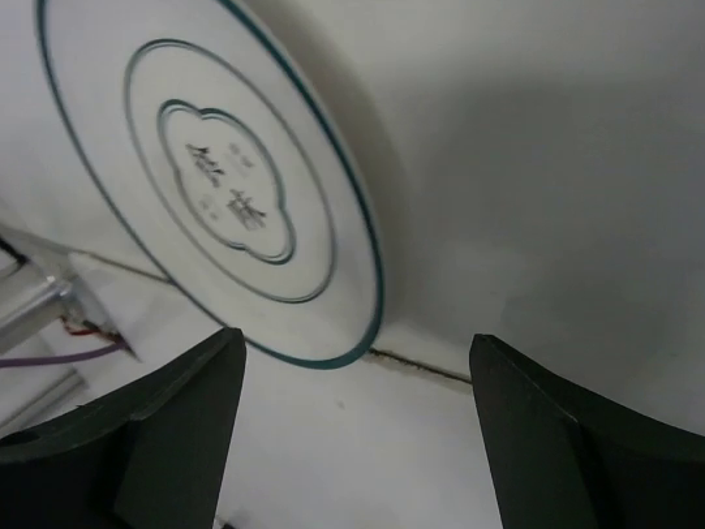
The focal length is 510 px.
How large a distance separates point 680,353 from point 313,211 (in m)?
0.121

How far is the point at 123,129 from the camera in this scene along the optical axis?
9.54 inches

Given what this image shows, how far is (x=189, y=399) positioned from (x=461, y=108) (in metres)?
0.090

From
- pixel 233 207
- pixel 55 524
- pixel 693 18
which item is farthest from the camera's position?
pixel 233 207

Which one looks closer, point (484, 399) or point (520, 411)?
point (520, 411)

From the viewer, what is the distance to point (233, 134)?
0.188m

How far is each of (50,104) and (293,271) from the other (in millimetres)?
183

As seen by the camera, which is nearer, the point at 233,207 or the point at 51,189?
the point at 233,207

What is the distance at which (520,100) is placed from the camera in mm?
114

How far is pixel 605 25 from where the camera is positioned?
0.094 metres

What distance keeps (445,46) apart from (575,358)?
0.095m

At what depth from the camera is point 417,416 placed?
22.2cm

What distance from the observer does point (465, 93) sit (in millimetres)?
121

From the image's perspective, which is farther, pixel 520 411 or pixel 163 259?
pixel 163 259

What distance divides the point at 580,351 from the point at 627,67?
3.18 inches

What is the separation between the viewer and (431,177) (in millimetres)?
143

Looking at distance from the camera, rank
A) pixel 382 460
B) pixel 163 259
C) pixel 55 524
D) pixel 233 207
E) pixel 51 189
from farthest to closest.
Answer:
pixel 51 189 → pixel 163 259 → pixel 382 460 → pixel 233 207 → pixel 55 524

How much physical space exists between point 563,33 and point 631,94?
1.8 centimetres

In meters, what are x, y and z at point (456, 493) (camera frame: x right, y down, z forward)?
(0.050, 0.110, 0.243)

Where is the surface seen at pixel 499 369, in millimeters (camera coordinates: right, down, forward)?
(34, 24, 116)

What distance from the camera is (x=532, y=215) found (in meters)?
0.130

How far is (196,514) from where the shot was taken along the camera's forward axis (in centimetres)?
10.5

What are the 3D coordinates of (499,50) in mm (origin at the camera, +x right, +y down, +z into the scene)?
(32, -47, 110)
